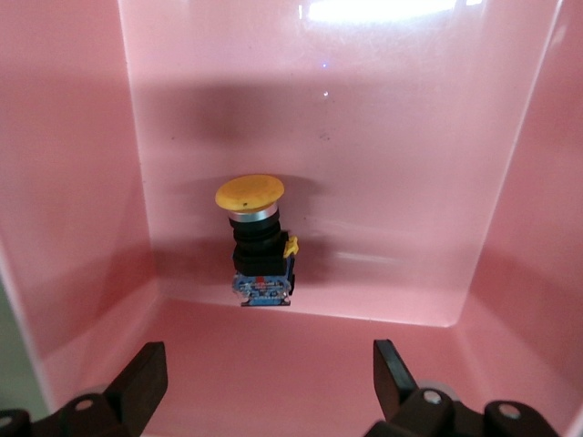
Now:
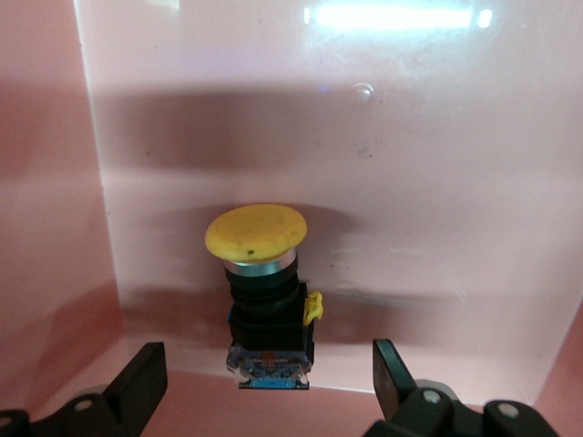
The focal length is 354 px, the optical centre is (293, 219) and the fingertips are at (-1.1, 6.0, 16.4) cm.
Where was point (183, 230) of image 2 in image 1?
[199, 195]
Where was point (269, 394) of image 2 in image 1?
[262, 311]
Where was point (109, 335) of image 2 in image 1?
[145, 276]
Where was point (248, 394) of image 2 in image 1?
[248, 313]
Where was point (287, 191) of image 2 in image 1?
[271, 165]
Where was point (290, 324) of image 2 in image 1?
[275, 256]
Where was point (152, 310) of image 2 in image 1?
[176, 256]
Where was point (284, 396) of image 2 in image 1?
[273, 313]
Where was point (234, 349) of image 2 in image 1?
[237, 276]
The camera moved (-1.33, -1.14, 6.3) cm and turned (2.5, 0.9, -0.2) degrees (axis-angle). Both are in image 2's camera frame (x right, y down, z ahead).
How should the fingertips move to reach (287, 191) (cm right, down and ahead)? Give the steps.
Same point in image 1: (271, 165)
Lens distortion: small
With the camera's turn undone = (271, 165) rotated by (-2.5, -0.9, 0.2) degrees = (266, 181)
Shift in x = 266 - 287 = -21 px
Pixels from centre = 266 - 293 = -27 px
Depth = (focal length * move right - pixels from centre * move ahead) / shift = (354 * (-1.33) - (-27) * 6.3) / (-21) = (-470.82 - (-170.1)) / (-21) = -300.72 / (-21) = 14.3 cm
Right of the camera = (x - centre x) * depth / focal length = (287 - 293) * 14.3 / 354 = -0.2 cm
Down from the camera = (y - centre y) * depth / focal length = (191 - 219) * 14.3 / 354 = -1.1 cm
From the fingertips = (right, down, depth) - fingertips = (-0.2, -1.1, 14.3) - (-1.1, 6.0, 16.4) = (0.9, -7.1, -2.1) cm
If I closed now, would that point be between the fingertips? no
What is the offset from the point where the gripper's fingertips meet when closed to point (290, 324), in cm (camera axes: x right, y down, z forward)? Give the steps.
Same point in image 1: (275, 256)
Lens distortion: small
With the camera's turn undone = (275, 256) rotated by (-2.5, -0.9, 0.2) degrees = (269, 272)
Shift in y = 272 - 324 = -52 px
Pixels from centre = 272 - 219 = 53 px
Depth = (focal length * move down - pixels from centre * move ahead) / shift = (354 * (-1.14) - 53 * 6.3) / (-52) = (-403.56 - 333.9) / (-52) = -737.46 / (-52) = 14.2 cm
Right of the camera = (x - centre x) * depth / focal length = (290 - 293) * 14.2 / 354 = -0.1 cm
Down from the camera = (y - centre y) * depth / focal length = (324 - 219) * 14.2 / 354 = 4.2 cm
From the fingertips = (right, down, depth) - fingertips = (-0.1, 4.2, 14.2) - (-1.1, 6.0, 16.4) = (1.0, -1.8, -2.2) cm
If I closed now, would that point be between the fingertips? no
